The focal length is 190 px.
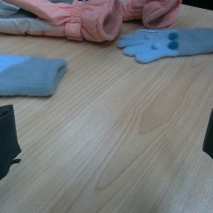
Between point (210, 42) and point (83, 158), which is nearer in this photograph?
point (83, 158)

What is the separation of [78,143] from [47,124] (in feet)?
0.108

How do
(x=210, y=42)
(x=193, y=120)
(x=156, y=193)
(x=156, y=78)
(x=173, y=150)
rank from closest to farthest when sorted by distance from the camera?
(x=156, y=193) < (x=173, y=150) < (x=193, y=120) < (x=156, y=78) < (x=210, y=42)

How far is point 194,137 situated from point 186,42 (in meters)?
0.150

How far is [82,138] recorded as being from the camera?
0.498 feet

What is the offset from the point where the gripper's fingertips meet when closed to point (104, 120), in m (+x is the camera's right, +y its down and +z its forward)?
(-0.003, 0.004, 0.054)

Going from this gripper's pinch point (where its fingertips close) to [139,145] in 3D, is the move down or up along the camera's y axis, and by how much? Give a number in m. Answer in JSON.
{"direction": "down", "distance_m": 0.023}

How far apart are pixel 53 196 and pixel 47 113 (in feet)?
0.244

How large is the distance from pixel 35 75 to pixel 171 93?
0.138 meters

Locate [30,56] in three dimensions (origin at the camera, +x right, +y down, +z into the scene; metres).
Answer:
(-0.096, -0.063, 0.237)

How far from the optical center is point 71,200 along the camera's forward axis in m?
0.117

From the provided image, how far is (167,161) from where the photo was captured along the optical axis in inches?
5.63

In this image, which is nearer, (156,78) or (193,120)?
(193,120)

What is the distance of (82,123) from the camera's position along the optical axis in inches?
6.40

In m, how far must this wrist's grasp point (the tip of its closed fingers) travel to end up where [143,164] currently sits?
0.049

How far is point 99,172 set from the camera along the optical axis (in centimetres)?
13.2

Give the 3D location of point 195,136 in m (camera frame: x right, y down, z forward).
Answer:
(0.072, 0.024, 0.162)

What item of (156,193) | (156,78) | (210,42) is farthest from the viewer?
(210,42)

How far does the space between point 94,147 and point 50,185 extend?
0.041m

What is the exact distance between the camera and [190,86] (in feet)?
0.694

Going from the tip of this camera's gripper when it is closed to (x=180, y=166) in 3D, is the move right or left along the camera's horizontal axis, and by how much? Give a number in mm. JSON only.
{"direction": "right", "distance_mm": 51}

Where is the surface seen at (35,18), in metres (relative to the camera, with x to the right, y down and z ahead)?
(-0.096, -0.120, 0.255)

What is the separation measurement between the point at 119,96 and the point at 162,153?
0.071m

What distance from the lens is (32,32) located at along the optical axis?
0.876ft

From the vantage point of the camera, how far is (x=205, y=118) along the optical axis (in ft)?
0.583

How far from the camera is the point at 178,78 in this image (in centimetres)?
22.0

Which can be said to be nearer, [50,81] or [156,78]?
[50,81]
